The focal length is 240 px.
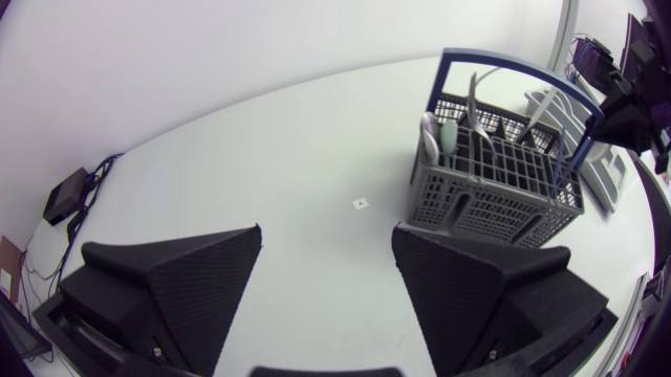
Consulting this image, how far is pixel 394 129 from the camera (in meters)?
0.42

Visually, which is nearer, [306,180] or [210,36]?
[306,180]

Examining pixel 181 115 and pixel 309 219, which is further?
pixel 181 115

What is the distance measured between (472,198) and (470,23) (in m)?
0.73

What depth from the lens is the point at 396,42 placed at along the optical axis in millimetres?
581

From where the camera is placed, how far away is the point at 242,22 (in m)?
0.42

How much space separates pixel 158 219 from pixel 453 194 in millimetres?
451

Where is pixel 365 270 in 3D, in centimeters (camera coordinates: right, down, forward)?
(4.8, 12.0, 26.4)

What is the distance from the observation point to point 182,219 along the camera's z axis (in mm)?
337

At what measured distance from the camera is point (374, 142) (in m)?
0.40

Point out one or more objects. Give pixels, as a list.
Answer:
- basket (493,179)

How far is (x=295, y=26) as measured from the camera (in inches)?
18.46

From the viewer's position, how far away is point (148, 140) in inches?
20.17

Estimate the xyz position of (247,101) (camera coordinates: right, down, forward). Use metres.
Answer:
(-0.189, -0.170, 0.540)

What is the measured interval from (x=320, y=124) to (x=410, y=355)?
403mm

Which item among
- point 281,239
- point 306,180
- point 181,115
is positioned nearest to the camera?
point 281,239

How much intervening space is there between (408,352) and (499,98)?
1.925 ft

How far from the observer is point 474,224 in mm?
239
